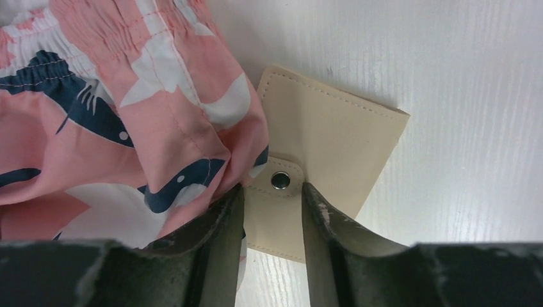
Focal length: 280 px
Of point [315, 230] and point [365, 244], the lower depth value goes to point [365, 244].
Of point [193, 197] and point [328, 198], the lower depth value goes to point [193, 197].
The vector from point [315, 230] to point [193, 197] has a length of 0.058 m.
Point [40, 43] lies at roughly 0.115 m from the camera.
Relative to the camera, point [405, 32] sits at a depth of 0.130 m.
Measured from the camera, point [318, 19] is 0.129 m away.
Going straight from point [318, 19] to point [328, 198] covers 0.095 m.
